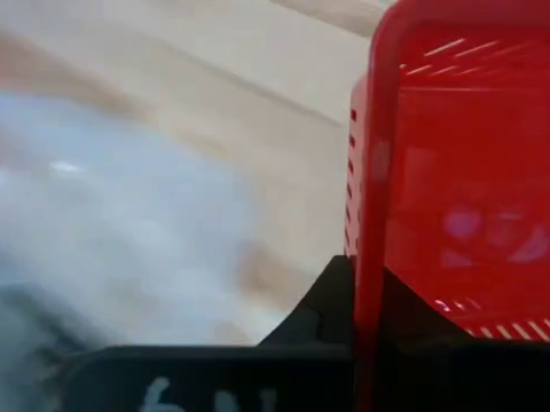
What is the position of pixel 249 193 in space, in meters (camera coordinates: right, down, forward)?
(-0.017, -0.008, 0.259)

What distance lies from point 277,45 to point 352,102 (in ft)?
0.194

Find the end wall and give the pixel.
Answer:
(366, 206)

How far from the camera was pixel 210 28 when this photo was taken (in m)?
0.245

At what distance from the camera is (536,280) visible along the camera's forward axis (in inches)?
6.33

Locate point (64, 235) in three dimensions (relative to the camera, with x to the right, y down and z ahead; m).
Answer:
(-0.209, 0.029, 0.389)

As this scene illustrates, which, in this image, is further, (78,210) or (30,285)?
(30,285)

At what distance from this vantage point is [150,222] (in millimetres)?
319

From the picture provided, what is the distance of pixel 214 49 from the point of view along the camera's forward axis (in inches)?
9.71

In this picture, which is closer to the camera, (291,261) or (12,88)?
(291,261)

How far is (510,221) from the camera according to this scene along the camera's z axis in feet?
0.520

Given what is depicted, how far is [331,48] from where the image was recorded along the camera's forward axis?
8.14 inches

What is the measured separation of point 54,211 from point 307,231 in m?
0.281

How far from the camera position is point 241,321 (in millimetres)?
292

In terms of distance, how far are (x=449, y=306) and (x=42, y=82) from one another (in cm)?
37.4

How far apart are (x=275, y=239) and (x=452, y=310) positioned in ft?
0.407

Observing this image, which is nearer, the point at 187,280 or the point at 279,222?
the point at 279,222

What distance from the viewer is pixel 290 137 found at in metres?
0.233
